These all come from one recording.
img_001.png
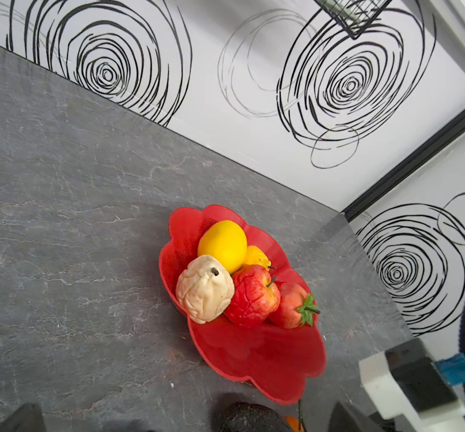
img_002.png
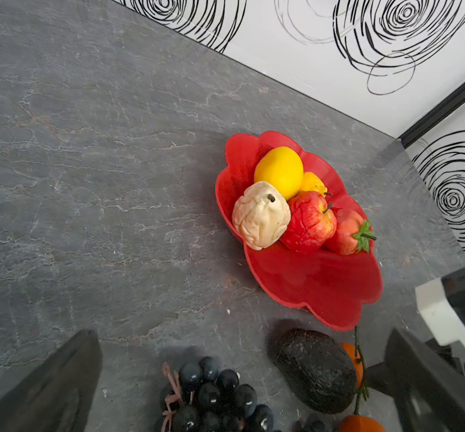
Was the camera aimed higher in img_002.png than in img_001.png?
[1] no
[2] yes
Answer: 1
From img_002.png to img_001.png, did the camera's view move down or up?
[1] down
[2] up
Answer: 2
